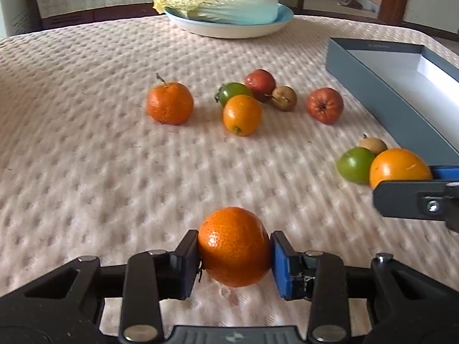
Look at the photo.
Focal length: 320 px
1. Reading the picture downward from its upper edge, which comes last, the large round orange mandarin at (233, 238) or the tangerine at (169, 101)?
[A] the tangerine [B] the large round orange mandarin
[B]
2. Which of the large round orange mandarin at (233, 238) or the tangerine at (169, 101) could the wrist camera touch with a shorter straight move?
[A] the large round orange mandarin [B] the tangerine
[A]
